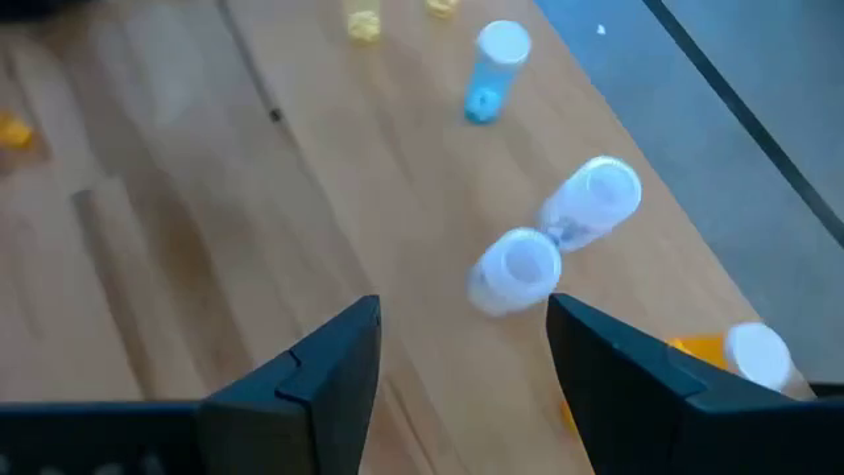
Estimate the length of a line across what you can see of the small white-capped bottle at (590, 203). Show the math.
True span ≈ 3.2 cm
Opposite edges: (567, 180), (614, 227)
Apparent span = sqrt((614 - 567)^2 + (227 - 180)^2) = 66 px
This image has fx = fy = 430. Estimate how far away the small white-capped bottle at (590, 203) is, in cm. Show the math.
Depth = focal length * true span / apparent span = 430 * 3.2 / 66 = 20.8 cm
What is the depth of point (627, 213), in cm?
19.5
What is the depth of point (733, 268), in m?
1.306
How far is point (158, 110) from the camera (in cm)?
40.7
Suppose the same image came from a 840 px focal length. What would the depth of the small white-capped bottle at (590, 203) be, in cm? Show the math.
Depth = focal length * true span / apparent span = 840 * 3.2 / 66 = 40.7 cm
